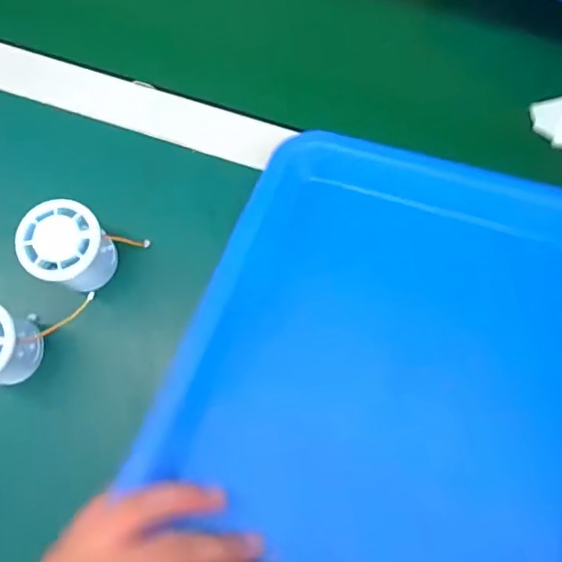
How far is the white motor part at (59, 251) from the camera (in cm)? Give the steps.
Edge pixels: (14, 248), (116, 248)
True span ≈ 7.5 cm
Span in pixels = 116 − 14 = 102 px
Focal length ≈ 520 px
Depth = focal length × true span / span in pixels = 520 × 7.5 / 102 = 38.2 cm
